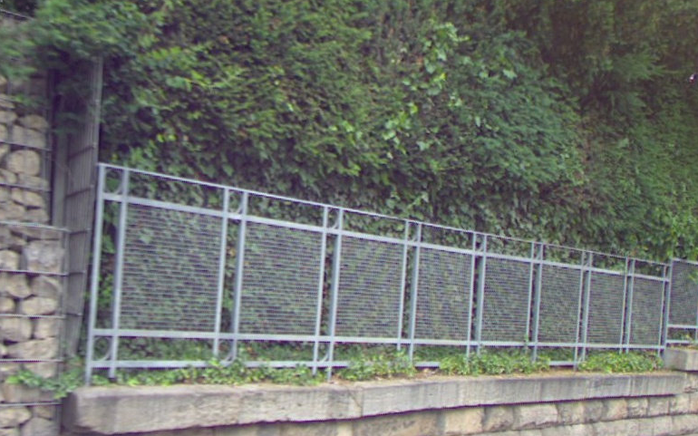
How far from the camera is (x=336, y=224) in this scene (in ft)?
18.5

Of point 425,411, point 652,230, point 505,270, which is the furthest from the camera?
point 652,230

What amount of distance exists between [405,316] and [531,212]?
1.79 metres

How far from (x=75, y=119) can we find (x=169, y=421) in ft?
5.08

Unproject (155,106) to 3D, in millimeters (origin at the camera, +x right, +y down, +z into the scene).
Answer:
(-1051, -592, 4887)

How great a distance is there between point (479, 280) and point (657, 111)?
302 centimetres

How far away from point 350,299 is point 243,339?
1.03 meters

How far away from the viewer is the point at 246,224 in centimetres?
502

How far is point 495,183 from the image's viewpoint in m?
7.48

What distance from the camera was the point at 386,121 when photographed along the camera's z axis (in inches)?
241

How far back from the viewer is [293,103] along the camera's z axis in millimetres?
5447

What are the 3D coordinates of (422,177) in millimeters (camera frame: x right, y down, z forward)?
(492, -270, 6744)

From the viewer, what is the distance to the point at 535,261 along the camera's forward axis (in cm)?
802

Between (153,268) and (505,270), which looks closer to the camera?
(153,268)

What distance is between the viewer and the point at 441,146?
263 inches

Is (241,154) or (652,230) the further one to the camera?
(652,230)

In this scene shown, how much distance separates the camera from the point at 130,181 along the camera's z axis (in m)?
4.79

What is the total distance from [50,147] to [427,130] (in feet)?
9.10

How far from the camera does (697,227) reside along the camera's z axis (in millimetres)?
10161

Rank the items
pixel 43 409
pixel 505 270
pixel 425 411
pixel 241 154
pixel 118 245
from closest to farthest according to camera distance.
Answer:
pixel 43 409 → pixel 118 245 → pixel 241 154 → pixel 425 411 → pixel 505 270

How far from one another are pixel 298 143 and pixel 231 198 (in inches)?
22.4

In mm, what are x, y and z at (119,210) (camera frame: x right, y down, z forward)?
(-1133, -44, 4393)

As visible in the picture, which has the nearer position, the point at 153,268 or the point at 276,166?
the point at 153,268
